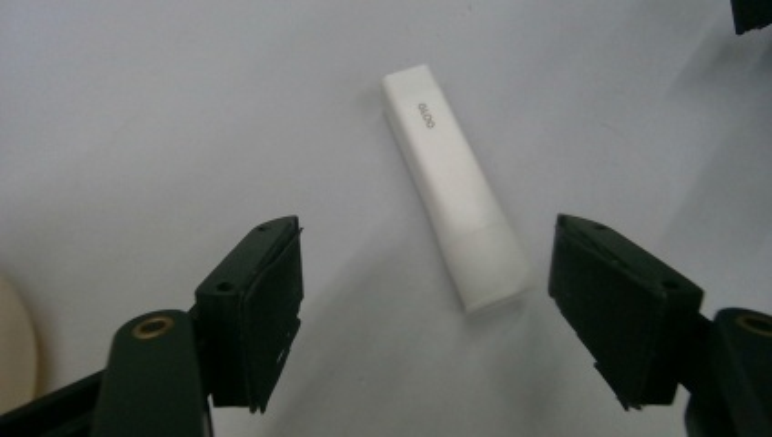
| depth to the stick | 12.9 cm |
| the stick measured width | 2.2 cm |
